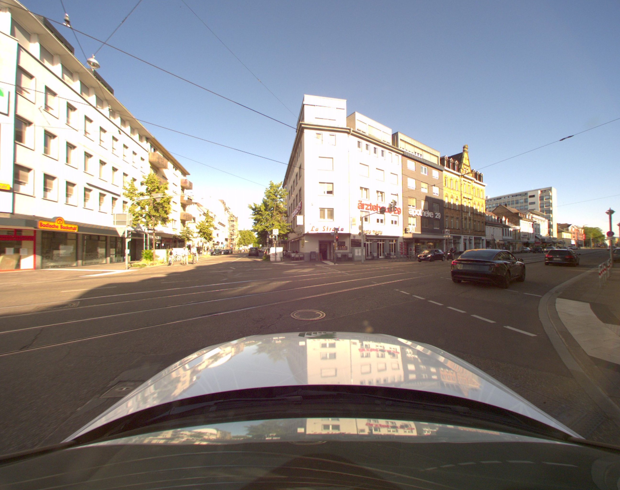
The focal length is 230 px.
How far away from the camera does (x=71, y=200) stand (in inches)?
739

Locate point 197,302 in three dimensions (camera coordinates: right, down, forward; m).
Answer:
(-3.20, 1.59, 6.36)

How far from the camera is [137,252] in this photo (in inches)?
1151

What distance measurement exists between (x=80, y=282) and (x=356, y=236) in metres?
24.9

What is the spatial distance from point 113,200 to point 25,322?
990 inches

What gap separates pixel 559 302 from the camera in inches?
254

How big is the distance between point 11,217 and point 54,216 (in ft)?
9.79

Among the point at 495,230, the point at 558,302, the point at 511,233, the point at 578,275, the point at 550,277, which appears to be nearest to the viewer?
the point at 558,302

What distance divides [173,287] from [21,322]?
4256mm

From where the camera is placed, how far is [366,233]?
3029 centimetres

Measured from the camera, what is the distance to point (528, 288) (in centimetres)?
875

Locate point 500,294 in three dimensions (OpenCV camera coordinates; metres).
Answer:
(6.18, 1.65, 7.69)

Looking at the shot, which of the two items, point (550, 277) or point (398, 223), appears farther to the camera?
point (398, 223)

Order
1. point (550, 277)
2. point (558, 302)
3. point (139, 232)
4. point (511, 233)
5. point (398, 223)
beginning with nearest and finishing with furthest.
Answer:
1. point (558, 302)
2. point (550, 277)
3. point (139, 232)
4. point (398, 223)
5. point (511, 233)

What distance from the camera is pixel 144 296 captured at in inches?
280

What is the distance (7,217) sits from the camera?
1387cm

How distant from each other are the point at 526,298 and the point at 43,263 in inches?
1073

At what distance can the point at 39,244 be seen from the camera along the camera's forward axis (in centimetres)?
1589

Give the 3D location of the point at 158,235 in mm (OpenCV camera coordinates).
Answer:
(-22859, -1222, 34074)

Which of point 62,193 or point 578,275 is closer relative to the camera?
point 578,275

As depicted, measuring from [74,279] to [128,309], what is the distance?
10145 mm

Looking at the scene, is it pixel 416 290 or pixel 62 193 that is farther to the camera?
pixel 62 193

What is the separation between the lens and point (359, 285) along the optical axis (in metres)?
9.11
